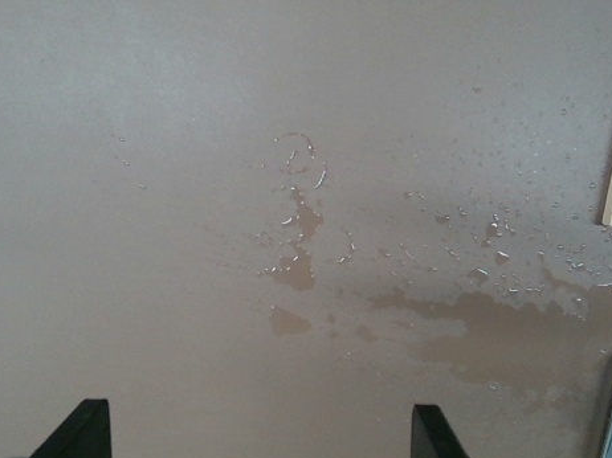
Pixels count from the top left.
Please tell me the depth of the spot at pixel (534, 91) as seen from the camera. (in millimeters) 565
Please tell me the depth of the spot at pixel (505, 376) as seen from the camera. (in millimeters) 621
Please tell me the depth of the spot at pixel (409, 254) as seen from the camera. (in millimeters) 592
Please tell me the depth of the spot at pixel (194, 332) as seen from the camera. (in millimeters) 603
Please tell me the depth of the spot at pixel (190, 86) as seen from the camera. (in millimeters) 556
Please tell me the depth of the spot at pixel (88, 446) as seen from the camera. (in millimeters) 132
